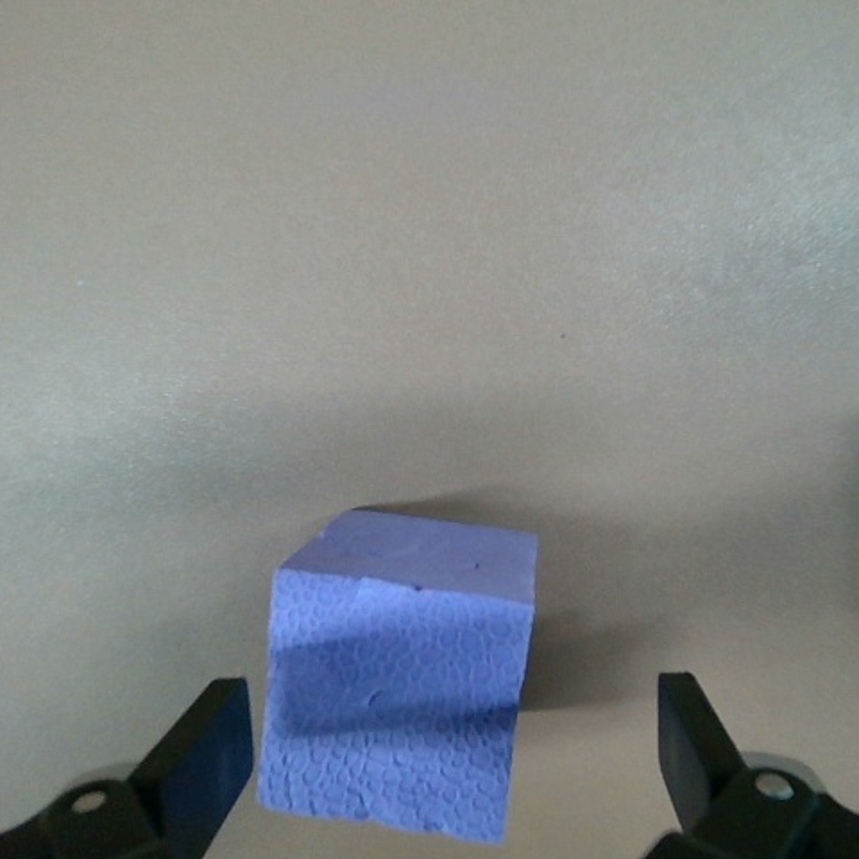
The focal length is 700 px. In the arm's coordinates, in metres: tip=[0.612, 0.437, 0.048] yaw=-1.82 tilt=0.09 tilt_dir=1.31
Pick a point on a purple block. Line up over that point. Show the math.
Purple block: pixel (399, 612)
Going straight down, the gripper lands at: (456, 684)
Gap right in the picture ≈ -0.010 m
Gap up in the picture ≈ 0.022 m
Picture right, in the arm's axes = (cos(yaw), sin(yaw)) = (cos(-1.82), sin(-1.82)) = (-0.247, -0.969)
Picture up, in the arm's axes = (-sin(yaw), cos(yaw)) = (0.969, -0.247)
Move = gap right × picture right + gap up × picture up = -0.010 × (-0.247, -0.969) + 0.022 × (0.969, -0.247) = (0.024, 0.004) m
Target = tip + move = (0.612, 0.437) + (0.024, 0.004) = (0.636, 0.441) m
Distance to move = √(0.024² + 0.004²) = 0.024 m
Lined up before moving (within 0.02 m)? 0.024 ≥ 0.02, so no
